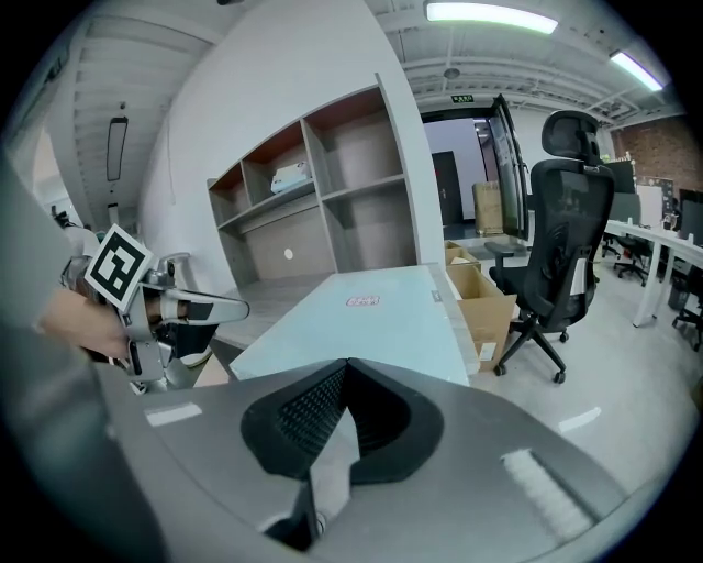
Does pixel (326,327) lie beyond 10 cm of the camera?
Yes
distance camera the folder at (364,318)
20.9 cm
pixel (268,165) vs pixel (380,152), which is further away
Pixel (268,165)
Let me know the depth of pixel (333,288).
33.8 cm
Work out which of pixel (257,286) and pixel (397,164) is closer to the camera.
Pixel (397,164)
